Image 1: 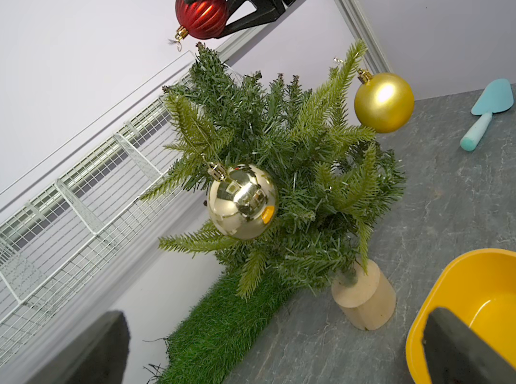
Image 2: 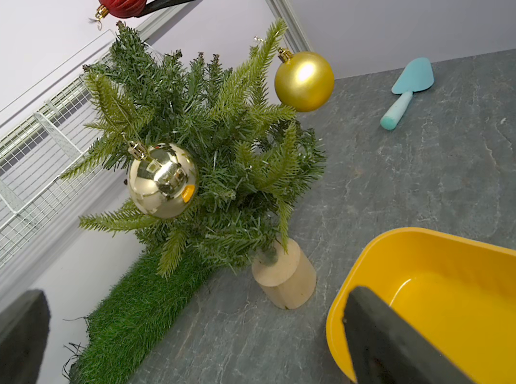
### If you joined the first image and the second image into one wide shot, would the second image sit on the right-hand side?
Yes

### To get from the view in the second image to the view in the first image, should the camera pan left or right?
Left

